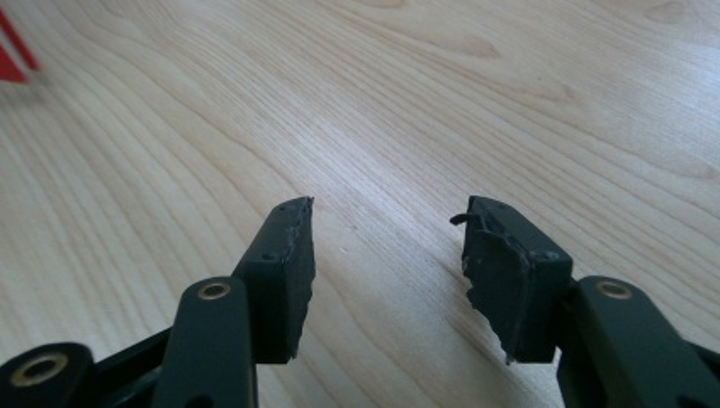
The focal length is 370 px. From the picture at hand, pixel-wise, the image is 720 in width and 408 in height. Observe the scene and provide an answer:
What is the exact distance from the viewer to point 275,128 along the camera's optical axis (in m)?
0.149

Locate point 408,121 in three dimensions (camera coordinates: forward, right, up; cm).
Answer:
(14.2, 1.9, 3.2)

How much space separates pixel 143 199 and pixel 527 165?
0.144 m

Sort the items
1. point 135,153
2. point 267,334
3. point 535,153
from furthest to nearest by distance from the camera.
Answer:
1. point 135,153
2. point 535,153
3. point 267,334

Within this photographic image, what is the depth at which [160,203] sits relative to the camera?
5.55 inches

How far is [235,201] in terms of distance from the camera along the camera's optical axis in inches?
5.40

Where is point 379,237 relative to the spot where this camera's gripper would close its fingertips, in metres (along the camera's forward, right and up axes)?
(0.013, -0.002, -0.005)

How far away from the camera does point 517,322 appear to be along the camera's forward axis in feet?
0.239

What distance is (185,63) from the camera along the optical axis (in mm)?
170

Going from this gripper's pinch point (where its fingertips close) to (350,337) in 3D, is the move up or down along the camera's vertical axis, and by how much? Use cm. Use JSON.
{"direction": "down", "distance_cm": 3.4}

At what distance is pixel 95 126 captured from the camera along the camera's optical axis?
0.529 ft

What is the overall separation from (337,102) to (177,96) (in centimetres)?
7.3

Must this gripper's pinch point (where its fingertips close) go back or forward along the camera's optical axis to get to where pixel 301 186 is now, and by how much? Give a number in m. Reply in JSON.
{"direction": "forward", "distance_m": 0.024}

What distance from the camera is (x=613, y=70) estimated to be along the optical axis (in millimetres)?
140

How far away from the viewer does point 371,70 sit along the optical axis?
6.10 inches

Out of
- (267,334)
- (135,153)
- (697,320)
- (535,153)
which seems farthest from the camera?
(135,153)

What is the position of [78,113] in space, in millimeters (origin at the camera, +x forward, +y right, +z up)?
(165, -127, 41)

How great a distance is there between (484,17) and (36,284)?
0.673 ft

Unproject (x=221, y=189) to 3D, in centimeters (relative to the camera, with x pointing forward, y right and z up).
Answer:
(14.0, -5.2, 0.5)

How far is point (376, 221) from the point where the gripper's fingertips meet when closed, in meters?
0.015

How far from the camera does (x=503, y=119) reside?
0.450ft

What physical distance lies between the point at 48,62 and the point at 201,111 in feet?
0.314

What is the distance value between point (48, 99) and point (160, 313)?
0.126 metres

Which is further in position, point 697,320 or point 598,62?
point 598,62

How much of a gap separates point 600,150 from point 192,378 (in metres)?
0.139

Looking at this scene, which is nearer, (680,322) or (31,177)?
(680,322)

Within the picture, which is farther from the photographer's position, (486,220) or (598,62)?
(598,62)
